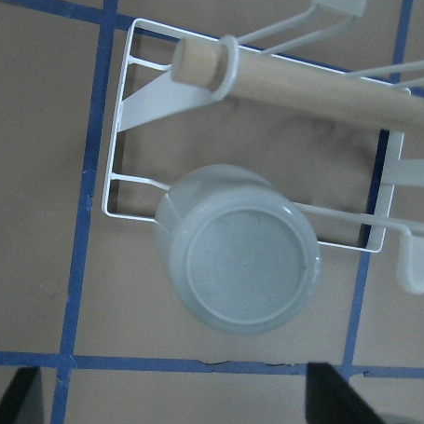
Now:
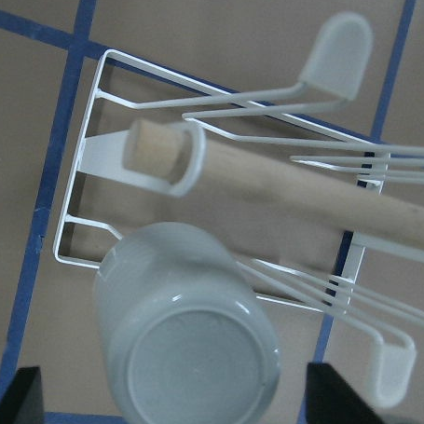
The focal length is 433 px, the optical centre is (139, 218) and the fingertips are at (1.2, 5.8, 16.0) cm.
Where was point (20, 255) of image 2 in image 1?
[74, 214]
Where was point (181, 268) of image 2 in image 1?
[224, 184]
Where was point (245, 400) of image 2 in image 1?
[291, 284]
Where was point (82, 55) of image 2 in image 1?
[112, 27]
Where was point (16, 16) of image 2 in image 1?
out of view
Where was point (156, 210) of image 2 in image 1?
[193, 163]
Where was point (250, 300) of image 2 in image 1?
[285, 201]
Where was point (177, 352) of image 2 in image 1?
[226, 249]
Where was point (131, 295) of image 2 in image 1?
[183, 210]
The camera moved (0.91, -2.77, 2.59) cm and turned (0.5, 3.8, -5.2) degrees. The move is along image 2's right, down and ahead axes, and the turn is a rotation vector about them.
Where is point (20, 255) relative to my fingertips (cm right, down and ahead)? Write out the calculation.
Same point in image 1: (74, 214)
Lens distortion: small
Corrected for the turn = (74, 214) rotated by (-0.5, -3.8, 5.2) degrees = (45, 210)
Parallax in y = 210 − 255 = -45 px
Pixels from centre = 210 − 218 = -8 px
Depth = (focal length × move down − pixels from centre × move ahead) ÷ parallax = (433 × (-2.77) − (-8) × 2.59) ÷ (-45) = (-1199.41 − (-20.72)) ÷ (-45) = -1178.69 ÷ (-45) = 26.2 cm
Right of the camera = (x − centre x) × depth ÷ focal length = (20 − 139) × 26.2 ÷ 433 = -7.2 cm
Down from the camera = (y − centre y) × depth ÷ focal length = (255 − 218) × 26.2 ÷ 433 = 2.2 cm
Offset = (right, down, depth) − fingertips = (-7.2, 2.2, 26.2) − (1.2, 5.8, 16.0) = (-8.4, -3.6, 10.2) cm
Between the fingers? no
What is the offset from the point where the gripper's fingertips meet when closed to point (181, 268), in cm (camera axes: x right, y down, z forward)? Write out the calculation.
Same point in image 1: (224, 184)
Lens distortion: small
Corrected for the turn = (224, 184) rotated by (-0.5, -3.8, 5.2) degrees = (197, 195)
Parallax in y = 195 − 268 = -73 px
Pixels from centre = 195 − 218 = -23 px
Depth = (focal length × move down − pixels from centre × move ahead) ÷ parallax = (433 × (-2.77) − (-23) × 2.59) ÷ (-73) = (-1199.41 − (-59.57)) ÷ (-73) = -1139.84 ÷ (-73) = 15.6 cm
Right of the camera = (x − centre x) × depth ÷ focal length = (181 − 139) × 15.6 ÷ 433 = 1.5 cm
Down from the camera = (y − centre y) × depth ÷ focal length = (268 − 218) × 15.6 ÷ 433 = 1.8 cm
Offset = (right, down, depth) − fingertips = (1.5, 1.8, 15.6) − (1.2, 5.8, 16.0) = (0.3, -4.0, -0.4) cm
Between the fingers? no
